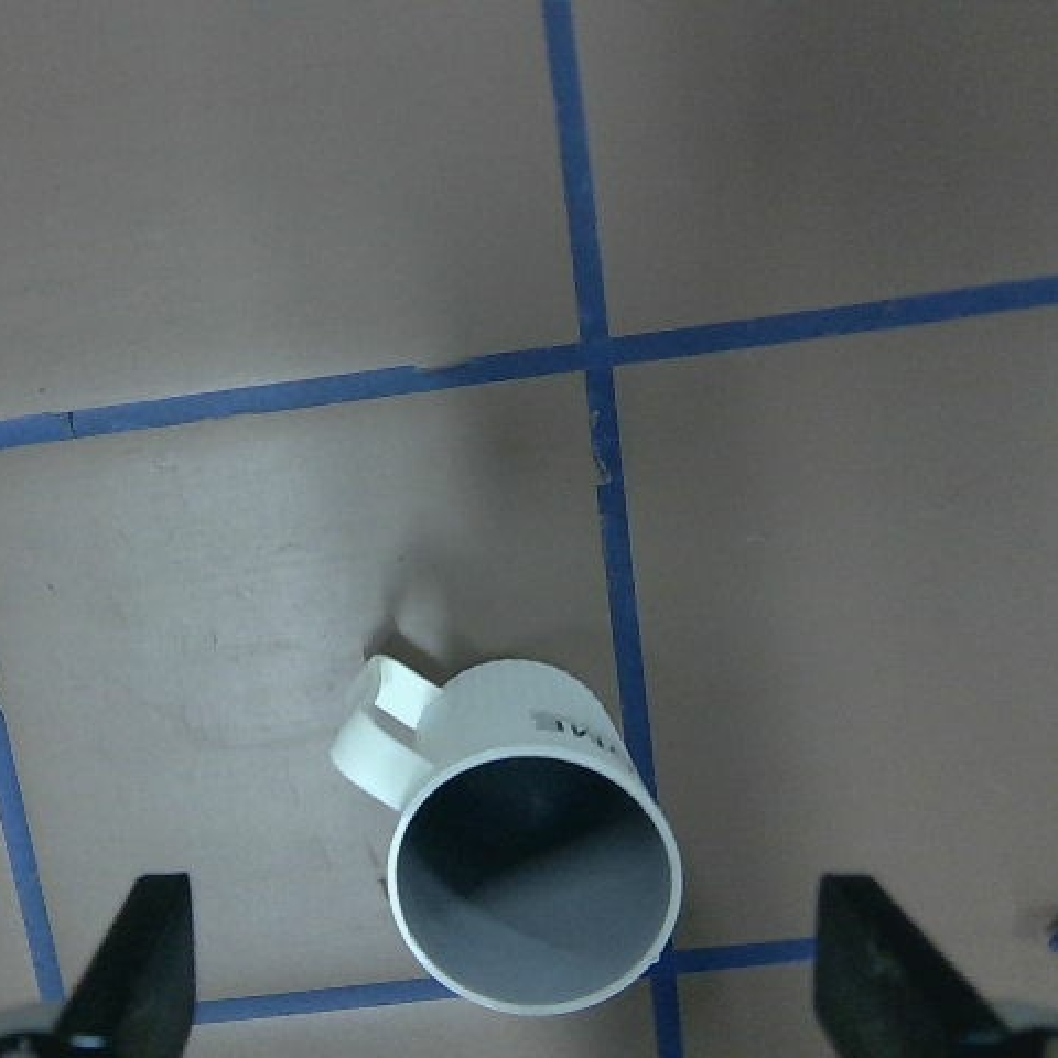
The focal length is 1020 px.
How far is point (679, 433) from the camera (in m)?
0.365
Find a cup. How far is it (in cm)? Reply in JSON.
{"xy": [552, 909], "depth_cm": 34.8}
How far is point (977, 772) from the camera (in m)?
0.384
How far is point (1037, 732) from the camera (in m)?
0.380
